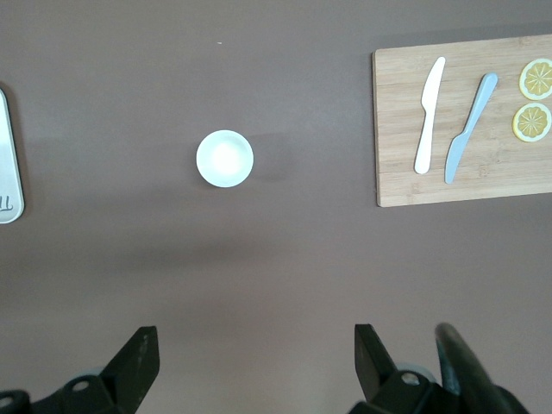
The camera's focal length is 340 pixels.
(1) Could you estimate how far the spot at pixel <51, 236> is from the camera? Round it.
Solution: 21 inches.
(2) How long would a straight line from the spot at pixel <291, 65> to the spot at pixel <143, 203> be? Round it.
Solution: 12 inches.
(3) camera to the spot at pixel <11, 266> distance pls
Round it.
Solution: 22 inches.
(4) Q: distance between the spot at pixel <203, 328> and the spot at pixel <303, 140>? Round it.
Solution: 14 inches.
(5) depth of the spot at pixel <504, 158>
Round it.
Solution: 21 inches.
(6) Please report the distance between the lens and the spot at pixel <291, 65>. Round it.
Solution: 20 inches.
